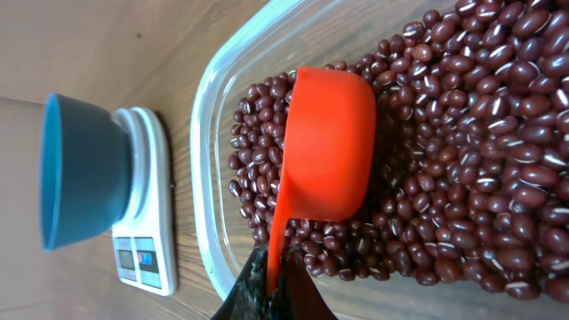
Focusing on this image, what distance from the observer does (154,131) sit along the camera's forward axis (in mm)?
318

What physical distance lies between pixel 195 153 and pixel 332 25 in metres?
0.114

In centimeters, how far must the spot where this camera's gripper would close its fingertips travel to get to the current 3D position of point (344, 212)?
2.8

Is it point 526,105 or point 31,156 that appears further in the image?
point 31,156

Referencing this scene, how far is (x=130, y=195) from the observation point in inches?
11.94

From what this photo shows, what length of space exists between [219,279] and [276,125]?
0.225 feet

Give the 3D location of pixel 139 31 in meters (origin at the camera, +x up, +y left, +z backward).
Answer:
(0.191, 0.215, -0.431)

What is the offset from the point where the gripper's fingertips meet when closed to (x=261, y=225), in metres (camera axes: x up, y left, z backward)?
(0.005, 0.009, -0.033)

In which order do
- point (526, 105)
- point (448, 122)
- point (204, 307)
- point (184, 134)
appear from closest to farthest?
1. point (526, 105)
2. point (448, 122)
3. point (204, 307)
4. point (184, 134)

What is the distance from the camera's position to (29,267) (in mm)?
870

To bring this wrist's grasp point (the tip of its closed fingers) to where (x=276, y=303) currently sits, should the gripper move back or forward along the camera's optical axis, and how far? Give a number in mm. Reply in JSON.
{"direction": "back", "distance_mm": 26}

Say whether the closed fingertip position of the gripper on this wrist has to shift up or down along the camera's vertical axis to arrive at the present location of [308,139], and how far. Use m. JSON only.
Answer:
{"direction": "up", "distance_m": 0.041}

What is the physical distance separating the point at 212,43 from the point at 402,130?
222 mm

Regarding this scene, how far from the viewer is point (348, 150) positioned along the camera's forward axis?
9.4cm

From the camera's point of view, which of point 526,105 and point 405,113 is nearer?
point 526,105

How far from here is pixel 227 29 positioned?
0.260 m

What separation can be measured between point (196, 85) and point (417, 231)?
254 mm

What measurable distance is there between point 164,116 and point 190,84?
0.221 ft

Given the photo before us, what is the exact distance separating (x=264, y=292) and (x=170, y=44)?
13.87 inches

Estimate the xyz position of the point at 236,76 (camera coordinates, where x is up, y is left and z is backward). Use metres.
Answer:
(0.037, 0.020, -0.129)

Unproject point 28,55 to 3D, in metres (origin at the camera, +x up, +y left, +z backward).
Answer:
(0.221, 0.546, -0.615)

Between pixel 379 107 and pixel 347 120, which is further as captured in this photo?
pixel 379 107

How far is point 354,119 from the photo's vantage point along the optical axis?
0.095 metres

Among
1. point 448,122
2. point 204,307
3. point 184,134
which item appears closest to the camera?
point 448,122

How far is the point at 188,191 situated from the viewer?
29.8 centimetres

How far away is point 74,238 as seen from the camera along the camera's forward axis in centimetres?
28.1

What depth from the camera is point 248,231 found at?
22.4 centimetres
